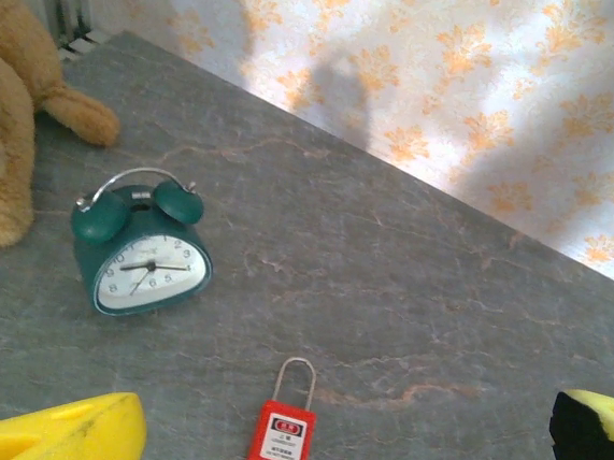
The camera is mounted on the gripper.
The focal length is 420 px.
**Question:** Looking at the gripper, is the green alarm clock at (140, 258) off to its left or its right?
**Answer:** Left, no doubt.

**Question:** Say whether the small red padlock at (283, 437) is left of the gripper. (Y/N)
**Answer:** Y

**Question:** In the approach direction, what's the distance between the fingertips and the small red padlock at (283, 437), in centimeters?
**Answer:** 14.0 centimeters more.

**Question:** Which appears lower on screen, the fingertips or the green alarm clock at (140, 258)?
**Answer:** In the shot, the fingertips appear lower than the green alarm clock at (140, 258).

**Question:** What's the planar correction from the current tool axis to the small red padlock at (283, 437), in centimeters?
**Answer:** The in-plane displacement from the gripper axis to the small red padlock at (283, 437) amounts to 4.2 centimeters to the left and 16.8 centimeters down.

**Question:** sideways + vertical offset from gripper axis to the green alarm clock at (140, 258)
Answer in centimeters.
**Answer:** You'd move 14.3 centimeters to the left and 5.6 centimeters down.

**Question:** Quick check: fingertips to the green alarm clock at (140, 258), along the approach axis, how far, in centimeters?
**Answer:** Something like 19.3 centimeters.

